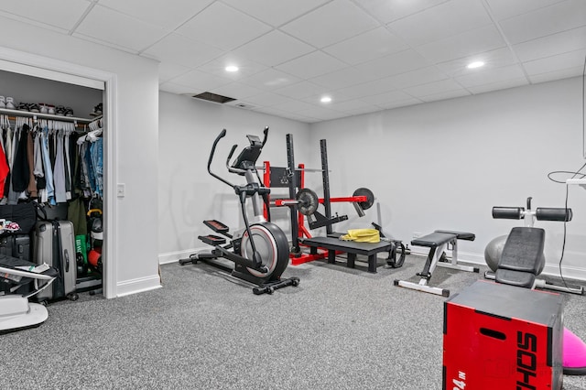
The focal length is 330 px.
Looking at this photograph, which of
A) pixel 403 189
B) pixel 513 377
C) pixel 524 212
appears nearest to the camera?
pixel 513 377

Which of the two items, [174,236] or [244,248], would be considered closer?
[244,248]

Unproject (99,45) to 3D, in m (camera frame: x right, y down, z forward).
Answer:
(-1.88, -1.46, 3.19)

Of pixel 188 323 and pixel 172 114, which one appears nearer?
pixel 188 323

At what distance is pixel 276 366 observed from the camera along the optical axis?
2078 mm

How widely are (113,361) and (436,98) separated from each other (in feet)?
17.3

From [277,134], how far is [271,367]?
16.5 feet

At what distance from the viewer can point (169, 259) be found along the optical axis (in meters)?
4.93

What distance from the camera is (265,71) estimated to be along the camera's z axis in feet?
12.9

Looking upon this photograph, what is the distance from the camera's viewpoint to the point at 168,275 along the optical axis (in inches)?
166

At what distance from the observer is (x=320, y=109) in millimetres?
5906

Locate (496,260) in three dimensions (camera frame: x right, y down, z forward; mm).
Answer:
(2399, 771, 3859)

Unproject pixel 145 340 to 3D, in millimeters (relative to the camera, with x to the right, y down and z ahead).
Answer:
(-1094, 1073, 2424)

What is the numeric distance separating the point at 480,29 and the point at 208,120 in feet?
13.0

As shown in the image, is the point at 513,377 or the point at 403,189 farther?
the point at 403,189

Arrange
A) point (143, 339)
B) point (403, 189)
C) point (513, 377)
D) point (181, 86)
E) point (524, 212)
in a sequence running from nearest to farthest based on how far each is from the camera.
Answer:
point (513, 377) → point (143, 339) → point (524, 212) → point (181, 86) → point (403, 189)

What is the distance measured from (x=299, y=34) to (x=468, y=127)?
339cm

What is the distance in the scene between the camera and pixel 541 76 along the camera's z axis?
13.5 feet

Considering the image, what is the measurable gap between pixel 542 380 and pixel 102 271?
3.86 m

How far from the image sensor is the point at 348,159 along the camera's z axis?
6.60 meters

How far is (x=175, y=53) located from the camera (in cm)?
339

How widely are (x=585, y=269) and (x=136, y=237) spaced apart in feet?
17.7

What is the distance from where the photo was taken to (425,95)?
16.4 ft
